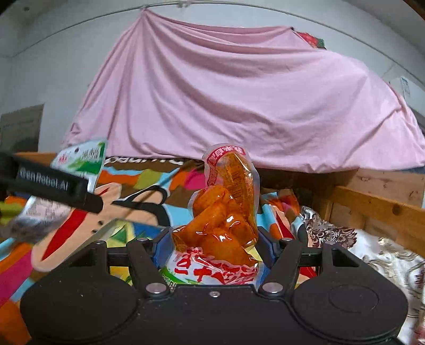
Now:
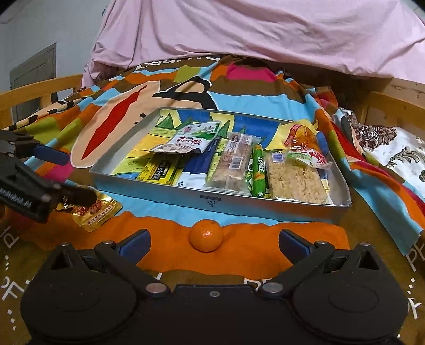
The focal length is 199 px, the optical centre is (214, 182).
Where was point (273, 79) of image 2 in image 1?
hidden
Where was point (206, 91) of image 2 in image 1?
[162, 203]
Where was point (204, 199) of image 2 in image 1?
hidden
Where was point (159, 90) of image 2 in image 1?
[119, 197]
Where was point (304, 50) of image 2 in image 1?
[266, 152]
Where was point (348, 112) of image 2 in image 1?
[310, 214]
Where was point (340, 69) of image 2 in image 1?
[303, 170]
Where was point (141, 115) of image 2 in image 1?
[98, 223]
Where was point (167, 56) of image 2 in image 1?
[134, 154]
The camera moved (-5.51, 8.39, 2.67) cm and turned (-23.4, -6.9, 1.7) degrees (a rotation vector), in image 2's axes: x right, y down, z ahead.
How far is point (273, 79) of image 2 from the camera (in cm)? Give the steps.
In image 1: hidden, so can't triangulate
Depth by eye ≈ 49.8 cm
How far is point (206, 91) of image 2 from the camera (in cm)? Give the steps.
In image 1: (162, 203)
Lens distortion: too large to triangulate
Depth by eye ≈ 48.0 cm
